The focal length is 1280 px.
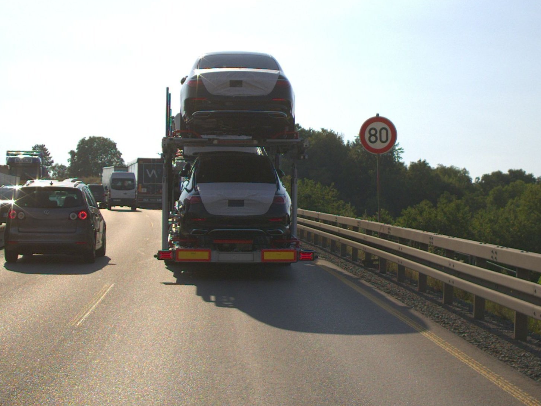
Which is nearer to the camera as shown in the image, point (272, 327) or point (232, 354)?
point (232, 354)

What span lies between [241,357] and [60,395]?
2.61 metres

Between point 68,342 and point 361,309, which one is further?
point 361,309

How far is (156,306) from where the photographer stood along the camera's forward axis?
15982mm

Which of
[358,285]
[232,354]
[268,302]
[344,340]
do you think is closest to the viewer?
[232,354]

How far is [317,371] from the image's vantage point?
1061 cm

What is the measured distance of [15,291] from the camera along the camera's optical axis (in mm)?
17664

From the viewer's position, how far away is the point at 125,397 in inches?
364

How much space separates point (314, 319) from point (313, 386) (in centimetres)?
496

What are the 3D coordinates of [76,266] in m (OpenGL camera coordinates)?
(-3.58, -1.16, -23.53)

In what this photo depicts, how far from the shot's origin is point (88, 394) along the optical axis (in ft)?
30.3

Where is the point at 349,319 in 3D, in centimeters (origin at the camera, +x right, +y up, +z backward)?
(92, -135, -1496)

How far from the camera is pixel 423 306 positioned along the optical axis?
16.7m

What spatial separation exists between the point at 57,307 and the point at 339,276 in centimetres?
701

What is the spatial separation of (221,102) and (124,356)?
29.8 ft

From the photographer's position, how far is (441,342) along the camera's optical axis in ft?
42.0

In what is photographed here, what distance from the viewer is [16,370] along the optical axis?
34.1ft

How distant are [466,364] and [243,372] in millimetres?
2077

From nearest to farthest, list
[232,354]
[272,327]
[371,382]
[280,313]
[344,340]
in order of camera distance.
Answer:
[371,382]
[232,354]
[344,340]
[272,327]
[280,313]

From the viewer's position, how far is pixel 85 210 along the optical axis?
23.7 meters

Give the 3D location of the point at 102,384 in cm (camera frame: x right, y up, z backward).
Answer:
(-128, -137, -975)

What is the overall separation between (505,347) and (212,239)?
10130mm

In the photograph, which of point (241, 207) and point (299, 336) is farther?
point (241, 207)
